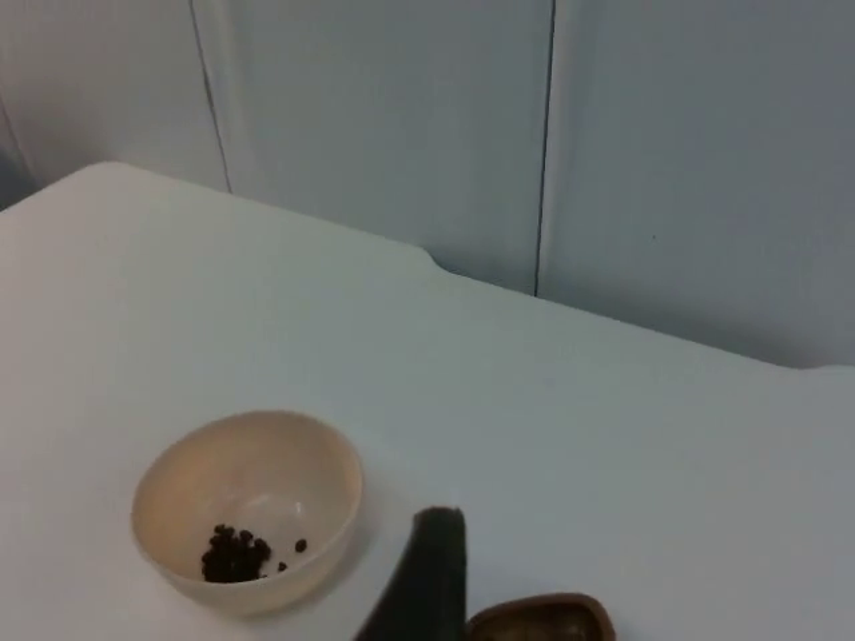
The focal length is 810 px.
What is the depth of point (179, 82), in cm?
91.0
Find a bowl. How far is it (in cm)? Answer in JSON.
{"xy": [274, 474], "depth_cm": 58.5}
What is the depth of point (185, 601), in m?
0.53
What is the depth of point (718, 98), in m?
0.63
